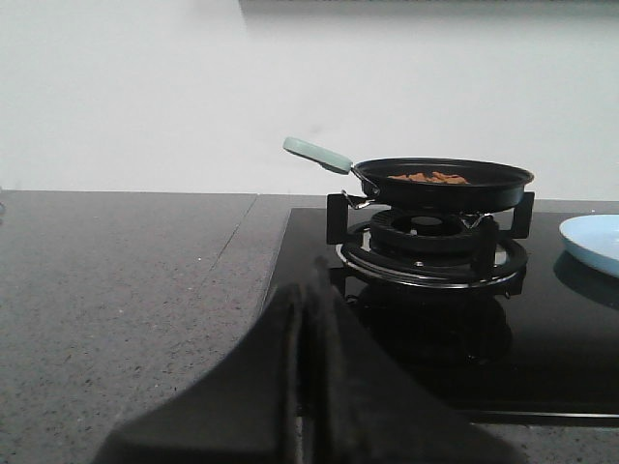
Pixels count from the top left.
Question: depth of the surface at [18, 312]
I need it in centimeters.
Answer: 36.7 centimeters

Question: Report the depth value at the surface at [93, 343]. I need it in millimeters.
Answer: 324 millimeters

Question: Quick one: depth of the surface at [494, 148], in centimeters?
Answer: 72.4 centimeters

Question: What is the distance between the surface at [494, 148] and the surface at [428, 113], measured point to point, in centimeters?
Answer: 11.5 centimeters

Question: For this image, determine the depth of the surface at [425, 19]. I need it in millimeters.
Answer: 674 millimeters

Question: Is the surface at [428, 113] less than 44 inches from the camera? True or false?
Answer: true

